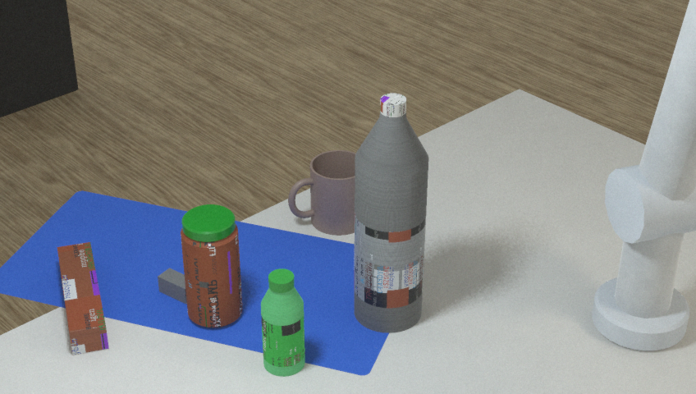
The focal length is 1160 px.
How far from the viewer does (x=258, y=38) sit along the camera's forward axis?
159.72 inches

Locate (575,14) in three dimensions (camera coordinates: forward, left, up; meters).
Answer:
(4.244, -0.835, 0.669)

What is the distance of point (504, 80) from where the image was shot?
379.0 cm

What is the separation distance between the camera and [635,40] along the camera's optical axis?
159.60 inches

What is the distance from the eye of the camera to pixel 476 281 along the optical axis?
1561 millimetres

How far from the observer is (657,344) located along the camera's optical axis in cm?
143.1

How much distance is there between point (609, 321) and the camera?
1.442 metres

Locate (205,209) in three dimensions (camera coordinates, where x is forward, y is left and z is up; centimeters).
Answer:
(143.7, 17.7, -1.6)

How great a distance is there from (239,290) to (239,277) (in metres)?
0.018

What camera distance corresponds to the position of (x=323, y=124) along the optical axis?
3540mm

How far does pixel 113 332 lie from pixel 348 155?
1.404 ft

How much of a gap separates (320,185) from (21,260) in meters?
0.425

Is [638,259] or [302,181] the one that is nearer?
[638,259]

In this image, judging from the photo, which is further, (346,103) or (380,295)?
(346,103)

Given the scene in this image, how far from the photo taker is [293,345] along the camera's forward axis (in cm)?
137.8

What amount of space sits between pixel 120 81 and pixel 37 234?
7.176 ft
